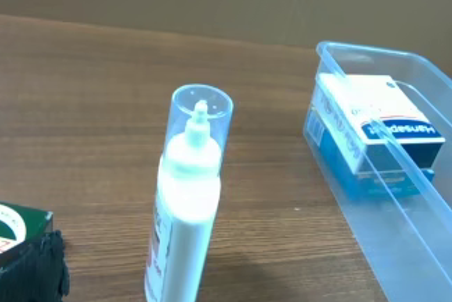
Question: how far in front of the tool tip is the container at (431, 234), along the approach
Use cm. Leave out the unit.
Answer: 13.7

Question: For alignment with the container at (431, 234), would you move the gripper left or right?
Answer: right

Question: How far does the bottle at (188, 187) sit from the gripper fingertips? Use cm. Leave out the unit.
Answer: 12.8

